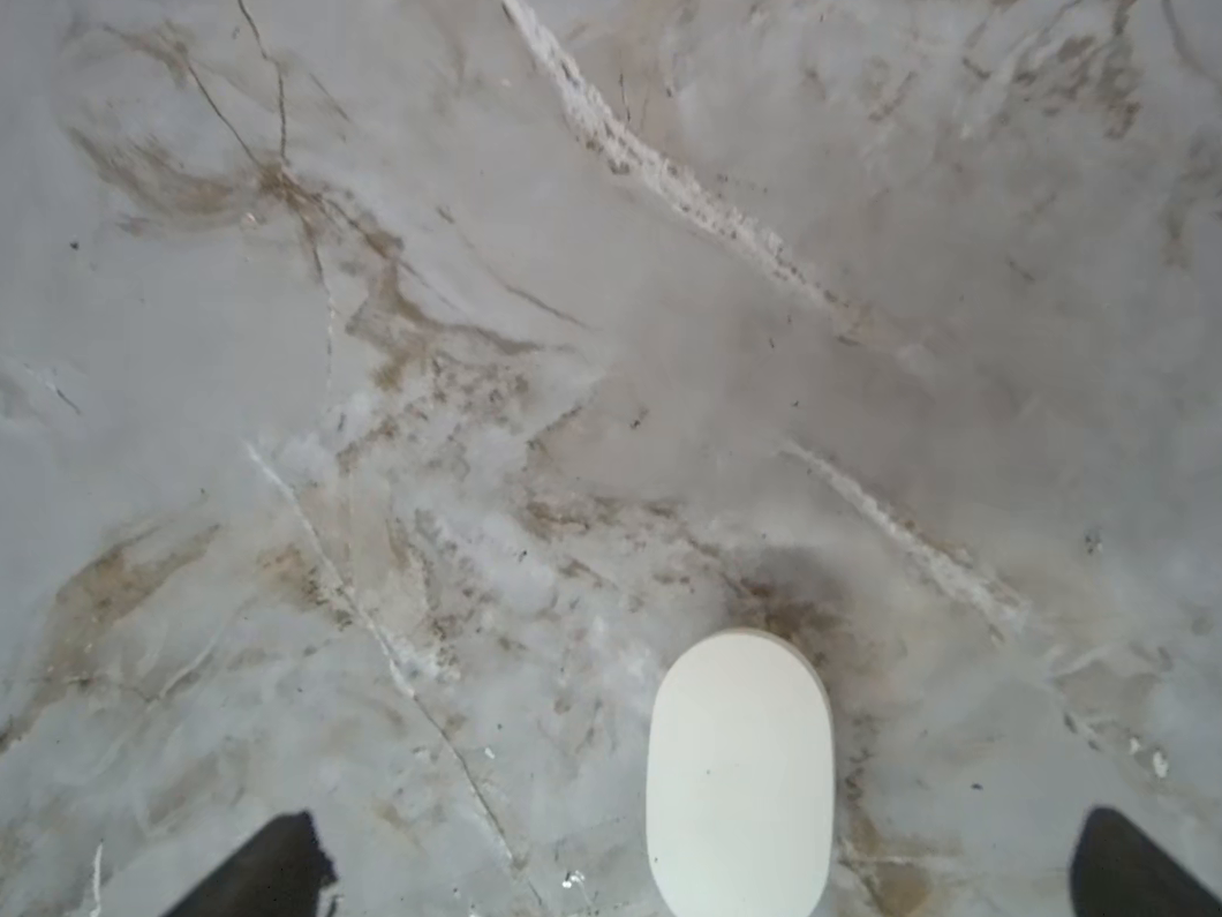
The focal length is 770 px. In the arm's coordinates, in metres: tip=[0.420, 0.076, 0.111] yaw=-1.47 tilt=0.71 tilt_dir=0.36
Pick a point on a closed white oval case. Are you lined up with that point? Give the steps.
Closed white oval case: at (741, 795)
Going straight down, the gripper lands at: (766, 738)
Gap right in the image ~ -0.005 m
Gap up in the image ~ -0.012 m
Image right, in the arm's axes = (cos(yaw), sin(yaw)) = (cos(-1.47), sin(-1.47)) = (0.101, -0.995)
Image up, in the arm's axes = (-sin(yaw), cos(yaw)) = (0.995, 0.101)
Move = gap right * image right + gap up * image up = -0.005 * (0.101, -0.995) + (-0.012) * (0.995, 0.101) = (-0.012, 0.004) m
Goal = tip + move = (0.420, 0.076) + (-0.012, 0.004) = (0.408, 0.080) m
Distance to move = sqrt((-0.012)**2 + 0.004**2) = 0.013 m
Lined up (within 0.02 m)? 0.013 < 0.02, so yes
